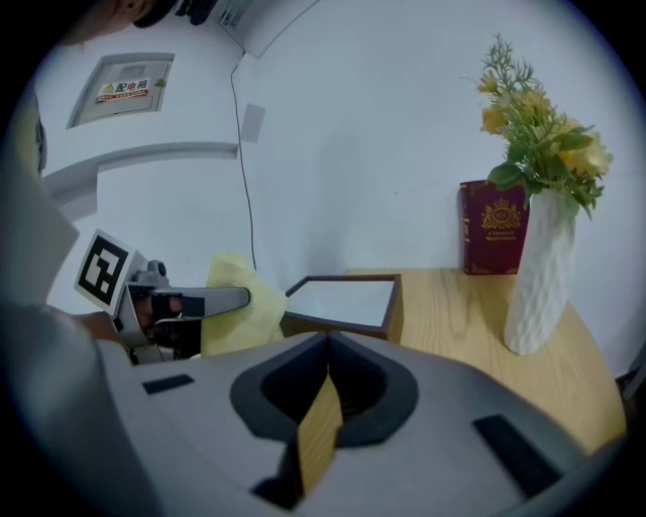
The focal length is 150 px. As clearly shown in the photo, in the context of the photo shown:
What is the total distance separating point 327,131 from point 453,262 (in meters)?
0.58

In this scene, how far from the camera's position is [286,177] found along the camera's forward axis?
2.063ft

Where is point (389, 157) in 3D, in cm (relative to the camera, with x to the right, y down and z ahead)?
(17.7, -28.3, 37.1)

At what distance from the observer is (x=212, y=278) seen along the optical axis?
0.494ft

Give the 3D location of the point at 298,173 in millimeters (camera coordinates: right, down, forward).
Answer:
(-120, -347, 584)

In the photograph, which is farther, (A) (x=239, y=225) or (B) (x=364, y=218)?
(A) (x=239, y=225)

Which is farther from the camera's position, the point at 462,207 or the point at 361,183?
the point at 361,183

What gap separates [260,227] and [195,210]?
1.086 feet

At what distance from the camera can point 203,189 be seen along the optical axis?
1.775 ft

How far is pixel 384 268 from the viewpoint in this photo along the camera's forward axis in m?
0.49

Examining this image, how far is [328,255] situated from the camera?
2.034 feet

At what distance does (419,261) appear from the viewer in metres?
0.41

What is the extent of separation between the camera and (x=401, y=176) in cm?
37.1

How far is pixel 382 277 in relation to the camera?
0.25 meters

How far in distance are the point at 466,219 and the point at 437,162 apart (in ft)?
0.54

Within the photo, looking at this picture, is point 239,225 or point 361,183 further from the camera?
point 239,225

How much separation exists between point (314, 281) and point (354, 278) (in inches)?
3.60

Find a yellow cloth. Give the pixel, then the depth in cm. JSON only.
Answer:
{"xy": [242, 313], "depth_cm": 16.5}
